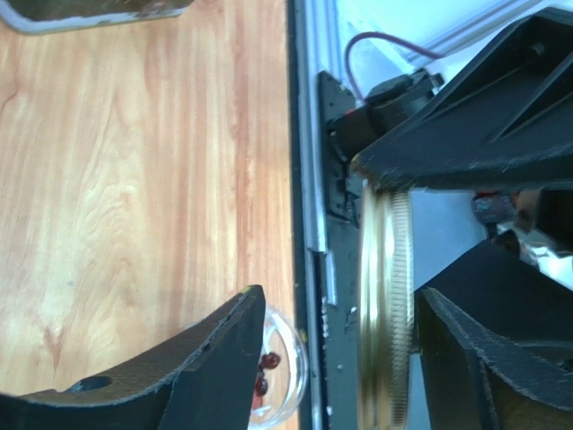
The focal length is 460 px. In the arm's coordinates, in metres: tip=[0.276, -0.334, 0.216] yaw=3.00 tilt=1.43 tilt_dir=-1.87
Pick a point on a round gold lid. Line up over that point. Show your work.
Round gold lid: at (383, 311)
Spot straight below the gripper: (83, 380)
Gap right in the picture ≈ -0.019 m (measured parallel to the ground, though from here the point appears right of the landing spot)
Gap up in the picture ≈ -0.017 m (measured parallel to the ground, though from here the point appears above the landing spot)
Picture right, in the arm's axes = (cos(yaw), sin(yaw)) = (cos(3.00), sin(3.00)) = (-0.990, 0.141)
Picture up, in the arm's axes = (-sin(yaw), cos(yaw)) = (-0.141, -0.990)
Move = gap right × picture right + gap up × picture up = -0.019 × (-0.990, 0.141) + (-0.017) × (-0.141, -0.990) = (0.021, 0.014) m
Target = tip + move = (0.276, -0.334) + (0.021, 0.014) = (0.297, -0.320) m
Distance to move = √(0.021² + 0.014²) = 0.025 m
Lined up before moving (within 0.02 m)? 0.025 ≥ 0.02, so no
